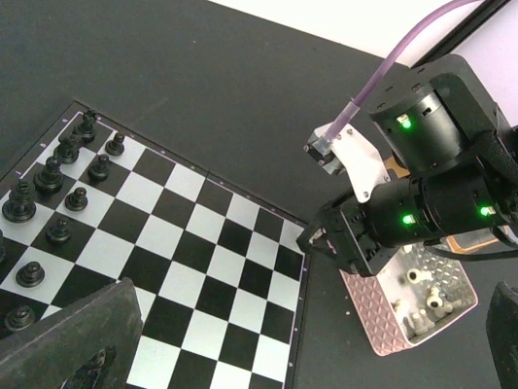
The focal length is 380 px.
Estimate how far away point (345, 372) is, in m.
0.384
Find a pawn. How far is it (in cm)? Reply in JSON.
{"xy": [100, 167], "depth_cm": 31.6}
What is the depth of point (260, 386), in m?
0.311
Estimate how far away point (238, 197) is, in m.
0.398
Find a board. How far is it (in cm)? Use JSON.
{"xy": [217, 266], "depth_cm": 34.3}
